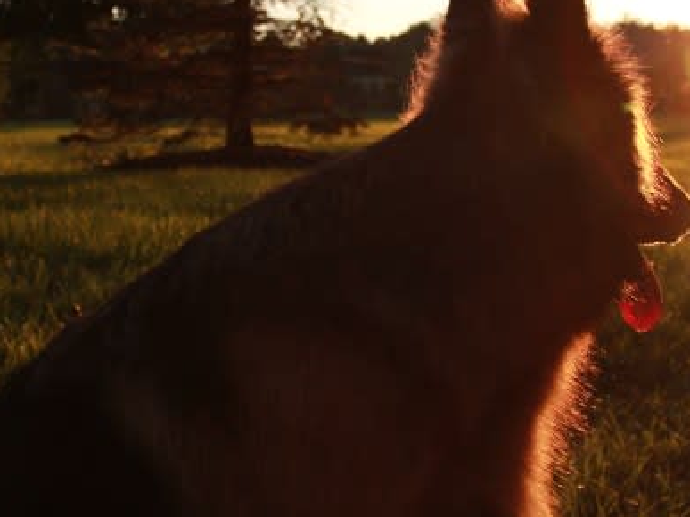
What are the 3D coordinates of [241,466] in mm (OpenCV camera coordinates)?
(-208, 415, 1716)

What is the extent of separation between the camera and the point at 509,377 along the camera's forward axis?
1.89 m

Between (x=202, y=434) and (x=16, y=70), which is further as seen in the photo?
(x=16, y=70)

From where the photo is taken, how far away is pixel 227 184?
11.2m

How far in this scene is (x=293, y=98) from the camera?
15.6 meters

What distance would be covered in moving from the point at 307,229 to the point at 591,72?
748 mm

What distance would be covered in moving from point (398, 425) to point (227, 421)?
13.7 inches

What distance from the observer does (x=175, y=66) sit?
14.8 metres

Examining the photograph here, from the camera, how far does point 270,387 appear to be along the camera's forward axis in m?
1.70

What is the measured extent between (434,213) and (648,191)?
64cm

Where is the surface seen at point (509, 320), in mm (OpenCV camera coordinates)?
(363, 133, 1847)

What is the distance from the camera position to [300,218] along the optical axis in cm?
184

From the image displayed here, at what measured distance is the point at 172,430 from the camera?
1.74m

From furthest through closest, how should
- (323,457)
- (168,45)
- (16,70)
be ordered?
(16,70), (168,45), (323,457)

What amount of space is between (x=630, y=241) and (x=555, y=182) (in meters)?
0.27

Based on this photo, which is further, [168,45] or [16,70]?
[16,70]

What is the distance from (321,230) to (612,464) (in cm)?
222

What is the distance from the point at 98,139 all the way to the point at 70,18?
23893mm

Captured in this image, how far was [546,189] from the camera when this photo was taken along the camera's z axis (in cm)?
184

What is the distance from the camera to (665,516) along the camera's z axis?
316 cm

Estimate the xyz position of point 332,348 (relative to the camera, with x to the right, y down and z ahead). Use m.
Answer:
(-0.02, 0.18, 1.71)

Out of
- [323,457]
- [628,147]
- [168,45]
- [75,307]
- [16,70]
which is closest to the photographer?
[323,457]

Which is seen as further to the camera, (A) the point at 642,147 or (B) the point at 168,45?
(B) the point at 168,45
